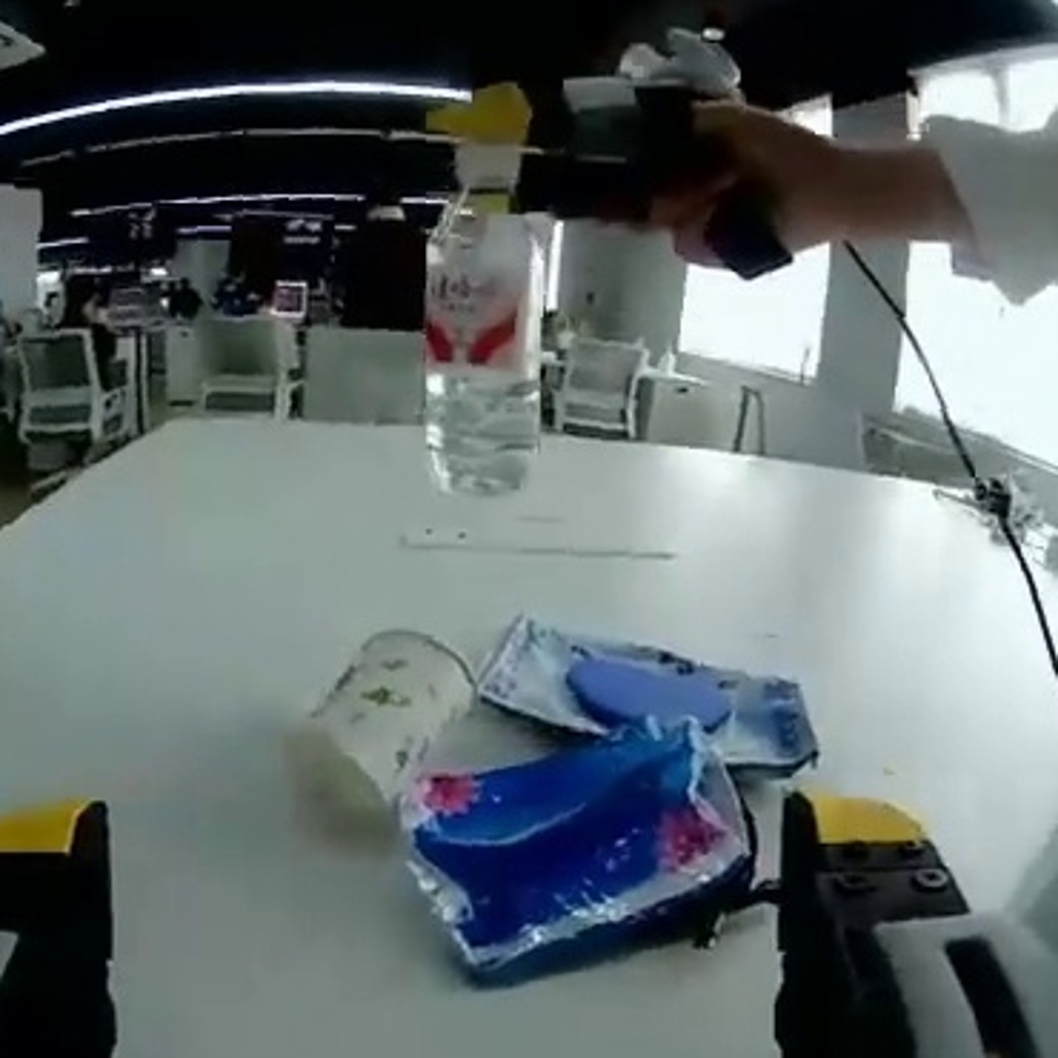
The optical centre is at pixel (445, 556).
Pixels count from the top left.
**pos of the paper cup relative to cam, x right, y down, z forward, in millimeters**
(-18, 69, 271)

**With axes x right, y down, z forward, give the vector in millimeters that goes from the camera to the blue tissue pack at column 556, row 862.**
(46, 133, 222)

